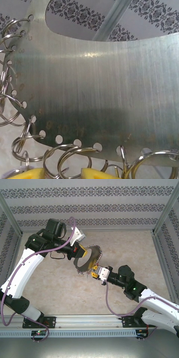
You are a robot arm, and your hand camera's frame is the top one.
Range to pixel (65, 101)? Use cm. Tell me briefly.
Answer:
The estimated depth of pixel (65, 101) from the camera is 10.3 cm.
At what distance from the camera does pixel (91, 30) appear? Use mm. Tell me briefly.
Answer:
Relative to the camera, pixel (91, 30) sits at a depth of 854 mm.
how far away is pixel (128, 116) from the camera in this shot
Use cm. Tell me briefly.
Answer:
Pixel (128, 116) has a depth from the camera of 9.4 cm.
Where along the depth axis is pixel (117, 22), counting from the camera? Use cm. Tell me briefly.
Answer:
The depth of pixel (117, 22) is 84.6 cm.
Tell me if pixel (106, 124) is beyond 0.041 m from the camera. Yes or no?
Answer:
Yes.
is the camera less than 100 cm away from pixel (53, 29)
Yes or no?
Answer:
Yes.
